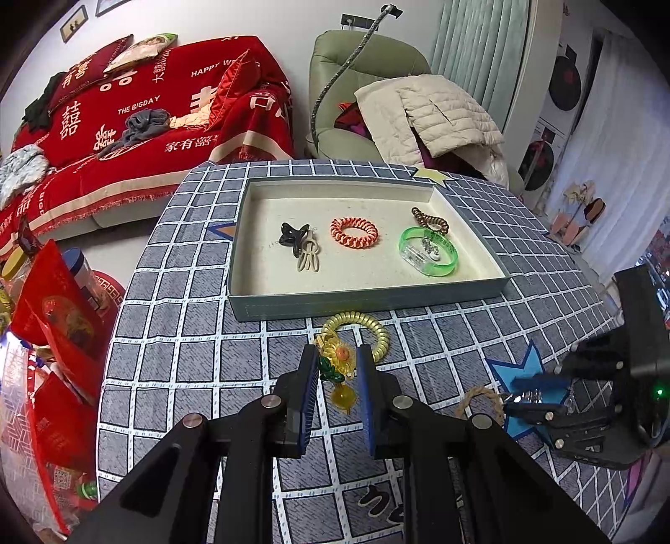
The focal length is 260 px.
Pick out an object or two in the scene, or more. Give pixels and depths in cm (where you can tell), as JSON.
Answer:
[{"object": "orange coil hair tie", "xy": [354, 232]}, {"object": "shallow tray", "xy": [369, 298], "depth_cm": 21.8}, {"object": "green bangle", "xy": [431, 255]}, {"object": "yellow coil hair tie", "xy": [377, 331]}, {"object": "grey grid-patterned cloth", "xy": [189, 335], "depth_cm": 19.4}, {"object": "yellow flower charm", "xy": [337, 360], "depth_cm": 11.7}]

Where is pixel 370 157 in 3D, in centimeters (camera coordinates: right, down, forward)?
(9.4, -37.4, 67.8)

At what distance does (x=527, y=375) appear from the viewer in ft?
0.66

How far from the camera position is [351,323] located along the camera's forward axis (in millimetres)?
226

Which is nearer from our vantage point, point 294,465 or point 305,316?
point 294,465

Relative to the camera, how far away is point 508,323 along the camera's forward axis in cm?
24.6

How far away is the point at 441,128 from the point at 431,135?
41 mm

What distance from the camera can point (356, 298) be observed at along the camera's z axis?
0.21 meters

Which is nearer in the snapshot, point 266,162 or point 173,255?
point 173,255

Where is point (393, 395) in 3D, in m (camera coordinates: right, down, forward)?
(0.019, 0.039, 0.084)

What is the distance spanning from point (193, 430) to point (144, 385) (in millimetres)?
152

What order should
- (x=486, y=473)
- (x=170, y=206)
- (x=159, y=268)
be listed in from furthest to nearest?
1. (x=170, y=206)
2. (x=159, y=268)
3. (x=486, y=473)

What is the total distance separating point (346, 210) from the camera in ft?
1.13

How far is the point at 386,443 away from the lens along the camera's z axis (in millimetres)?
64

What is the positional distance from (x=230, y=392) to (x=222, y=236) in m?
0.19

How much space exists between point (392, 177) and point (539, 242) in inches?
12.80

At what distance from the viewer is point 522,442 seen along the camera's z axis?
0.508ft

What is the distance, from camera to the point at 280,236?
0.28m
